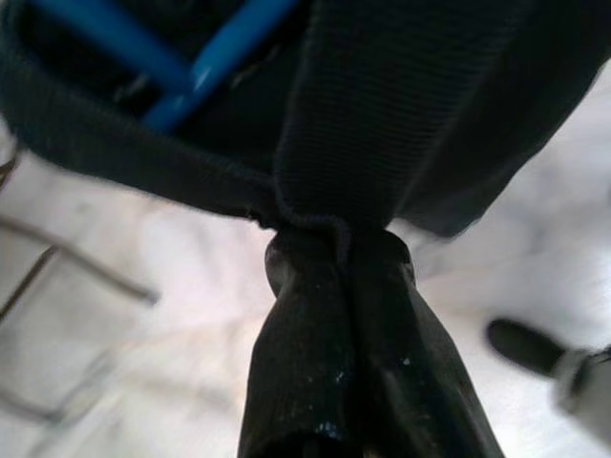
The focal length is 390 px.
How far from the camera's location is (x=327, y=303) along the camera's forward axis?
2.48 inches

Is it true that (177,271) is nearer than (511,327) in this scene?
No

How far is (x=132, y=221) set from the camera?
89.2cm

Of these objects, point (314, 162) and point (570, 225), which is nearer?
point (314, 162)

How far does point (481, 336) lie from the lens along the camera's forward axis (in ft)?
2.10

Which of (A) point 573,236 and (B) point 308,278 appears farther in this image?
(A) point 573,236

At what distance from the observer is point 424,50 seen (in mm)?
67

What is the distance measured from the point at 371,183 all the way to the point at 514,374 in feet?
2.18

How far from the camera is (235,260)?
0.81 meters

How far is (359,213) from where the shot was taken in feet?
0.29

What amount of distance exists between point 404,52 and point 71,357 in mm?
1078

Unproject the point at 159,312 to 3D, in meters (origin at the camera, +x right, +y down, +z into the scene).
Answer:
(-0.333, 0.182, 0.849)

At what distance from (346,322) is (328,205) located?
1.29 inches

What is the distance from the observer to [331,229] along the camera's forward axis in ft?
0.28

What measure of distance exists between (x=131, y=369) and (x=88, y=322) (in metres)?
0.16

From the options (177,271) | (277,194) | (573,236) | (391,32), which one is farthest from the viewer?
(177,271)

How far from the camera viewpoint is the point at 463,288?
65.7 centimetres

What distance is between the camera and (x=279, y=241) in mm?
86

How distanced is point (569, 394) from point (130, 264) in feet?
2.77

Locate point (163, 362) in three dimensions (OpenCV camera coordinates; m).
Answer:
(-0.320, 0.287, 0.836)

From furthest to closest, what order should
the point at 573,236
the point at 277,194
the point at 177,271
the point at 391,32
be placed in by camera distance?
1. the point at 177,271
2. the point at 573,236
3. the point at 277,194
4. the point at 391,32

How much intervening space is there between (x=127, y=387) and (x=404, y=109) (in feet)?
3.17

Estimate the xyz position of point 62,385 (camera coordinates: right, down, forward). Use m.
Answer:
(-0.589, 0.370, 0.910)
